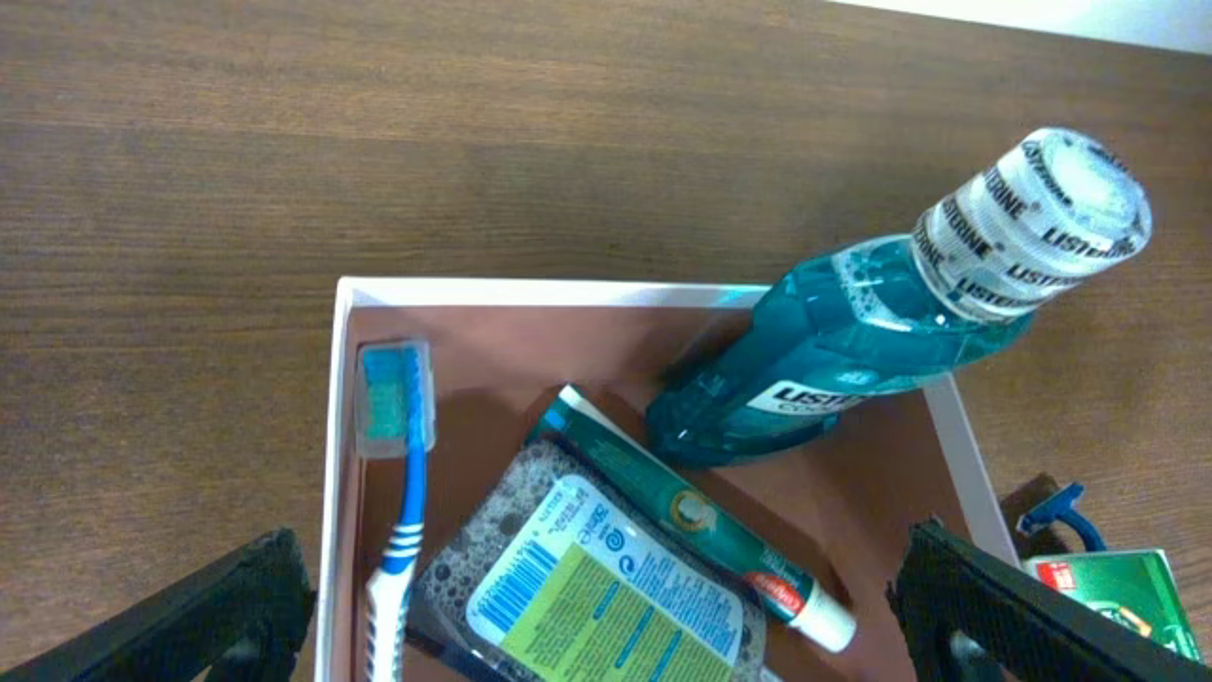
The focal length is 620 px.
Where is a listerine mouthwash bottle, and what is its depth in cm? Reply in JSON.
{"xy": [911, 304], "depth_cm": 14.9}
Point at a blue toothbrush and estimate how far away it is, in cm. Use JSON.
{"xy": [398, 432], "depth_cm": 16.5}
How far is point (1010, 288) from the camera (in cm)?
13.2
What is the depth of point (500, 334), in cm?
20.4
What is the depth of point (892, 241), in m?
0.154
